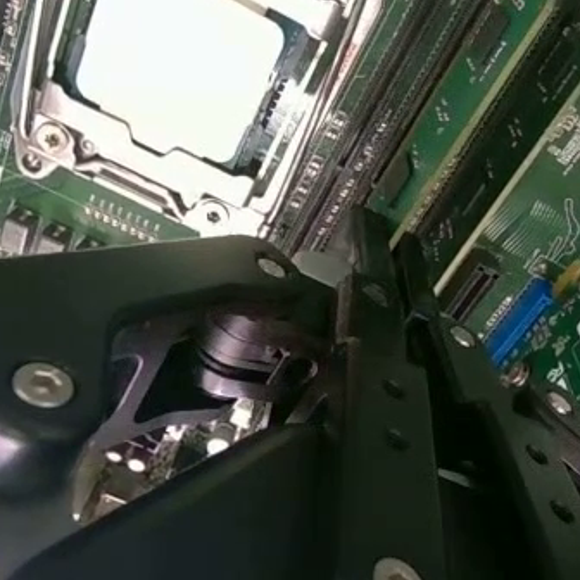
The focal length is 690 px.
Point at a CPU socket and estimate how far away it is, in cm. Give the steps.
Position in the image: (199, 30)
Opposite edges: (27, 30), (345, 74)
Apparent size = sqrt((345 - 27)**2 + (74 - 30)**2) = 321 px
Actual size ~ 7.8 cm
Distance = focal length * actual size / apparent size = 690 * 7.8 / 321 = 16.8 cm
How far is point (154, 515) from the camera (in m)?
0.069
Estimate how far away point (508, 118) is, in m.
0.164
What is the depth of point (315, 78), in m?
0.167
